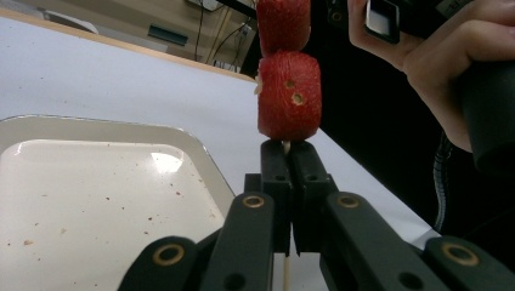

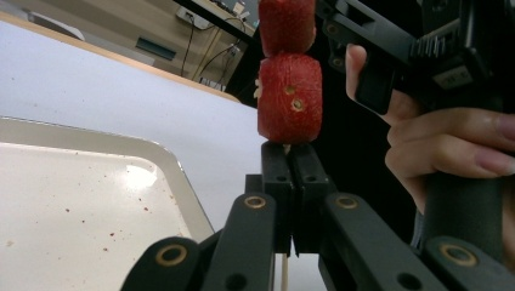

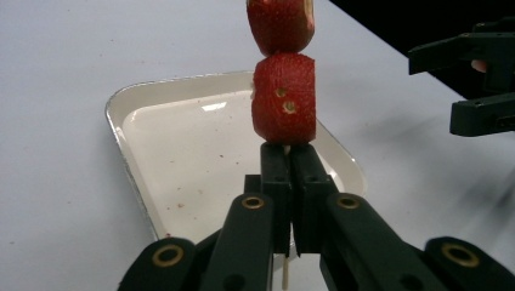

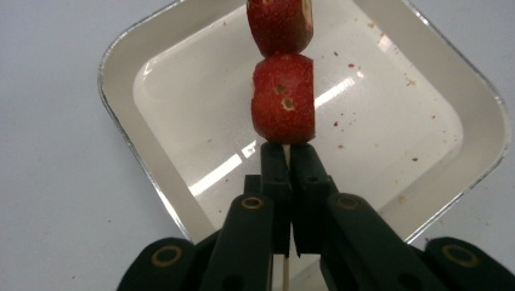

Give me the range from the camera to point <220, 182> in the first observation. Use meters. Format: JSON {"value_m": 0.229}
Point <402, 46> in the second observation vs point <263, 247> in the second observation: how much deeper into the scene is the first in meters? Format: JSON {"value_m": 0.083}
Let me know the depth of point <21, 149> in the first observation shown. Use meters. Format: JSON {"value_m": 0.179}
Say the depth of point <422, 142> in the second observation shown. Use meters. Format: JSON {"value_m": 0.108}
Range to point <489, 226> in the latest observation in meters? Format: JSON {"value_m": 0.125}
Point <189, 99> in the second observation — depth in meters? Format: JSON {"value_m": 0.445}
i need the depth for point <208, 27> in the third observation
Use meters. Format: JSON {"value_m": 0.320}
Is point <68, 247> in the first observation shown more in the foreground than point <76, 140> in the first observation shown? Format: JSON {"value": true}
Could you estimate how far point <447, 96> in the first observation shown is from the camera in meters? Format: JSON {"value_m": 0.108}
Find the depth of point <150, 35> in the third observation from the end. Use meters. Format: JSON {"value_m": 1.542}
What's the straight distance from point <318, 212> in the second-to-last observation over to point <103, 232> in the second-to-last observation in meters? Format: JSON {"value_m": 0.121}
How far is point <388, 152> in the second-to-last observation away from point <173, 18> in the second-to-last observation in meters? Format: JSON {"value_m": 0.281}
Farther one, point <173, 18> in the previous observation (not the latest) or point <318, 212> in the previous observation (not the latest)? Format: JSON {"value": "point <173, 18> in the previous observation (not the latest)"}
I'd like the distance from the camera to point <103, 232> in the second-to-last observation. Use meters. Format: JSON {"value_m": 0.138}
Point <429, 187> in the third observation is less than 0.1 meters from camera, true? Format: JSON {"value": false}
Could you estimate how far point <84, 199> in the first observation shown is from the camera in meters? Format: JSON {"value_m": 0.170}
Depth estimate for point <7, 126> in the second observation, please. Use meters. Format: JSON {"value_m": 0.180}
